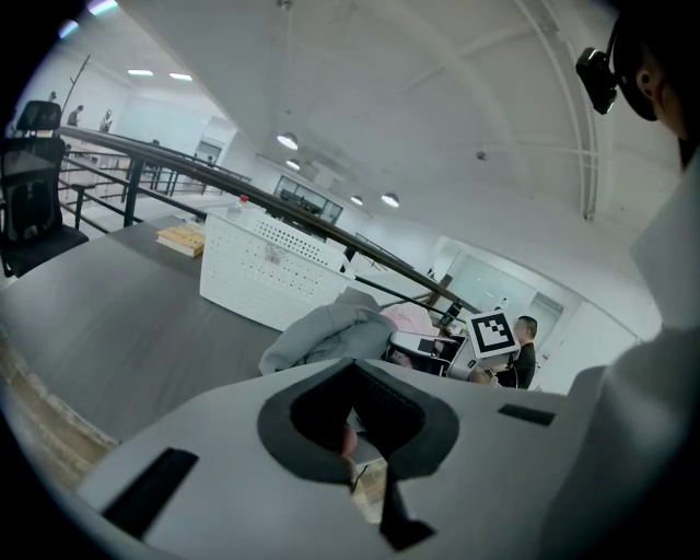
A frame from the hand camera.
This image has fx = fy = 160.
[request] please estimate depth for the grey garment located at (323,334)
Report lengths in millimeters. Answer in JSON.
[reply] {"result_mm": 277}
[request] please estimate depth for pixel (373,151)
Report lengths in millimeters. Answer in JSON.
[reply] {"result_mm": 3813}
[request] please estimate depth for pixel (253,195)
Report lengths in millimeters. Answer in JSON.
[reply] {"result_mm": 697}
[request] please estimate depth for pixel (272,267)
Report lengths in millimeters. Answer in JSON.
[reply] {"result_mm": 322}
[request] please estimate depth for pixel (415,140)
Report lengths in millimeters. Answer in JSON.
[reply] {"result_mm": 2846}
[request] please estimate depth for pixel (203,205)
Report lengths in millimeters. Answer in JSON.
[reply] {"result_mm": 3216}
